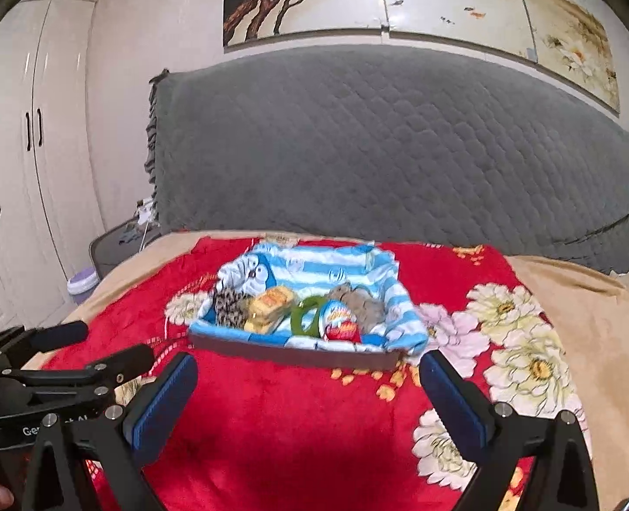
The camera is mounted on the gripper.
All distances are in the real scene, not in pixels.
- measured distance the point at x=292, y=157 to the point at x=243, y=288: 16 inches
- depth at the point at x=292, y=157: 28 inches
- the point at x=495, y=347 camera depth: 12 inches
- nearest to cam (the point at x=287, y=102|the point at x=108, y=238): the point at x=287, y=102
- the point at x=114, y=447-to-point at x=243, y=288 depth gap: 18 inches
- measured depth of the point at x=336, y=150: 27 inches
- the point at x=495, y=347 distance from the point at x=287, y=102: 30 inches
